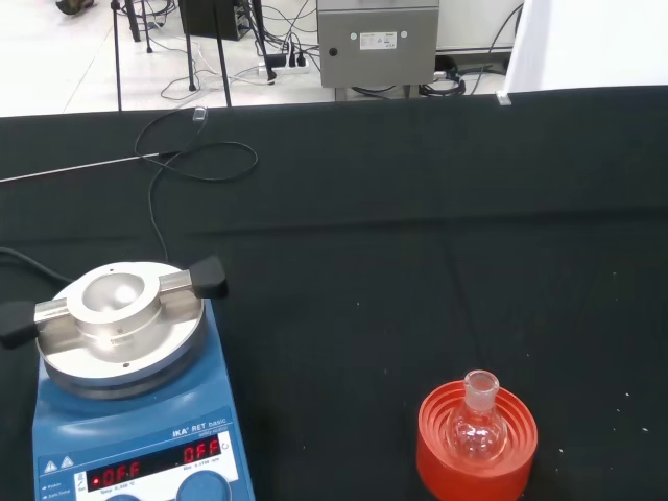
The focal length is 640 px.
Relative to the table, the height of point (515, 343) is 0.000 m.
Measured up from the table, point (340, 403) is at 0.000 m.
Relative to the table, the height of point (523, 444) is 0.045 m.
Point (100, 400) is 0.058 m above the table.
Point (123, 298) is 0.104 m above the table.
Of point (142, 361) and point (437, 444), point (437, 444) is lower.
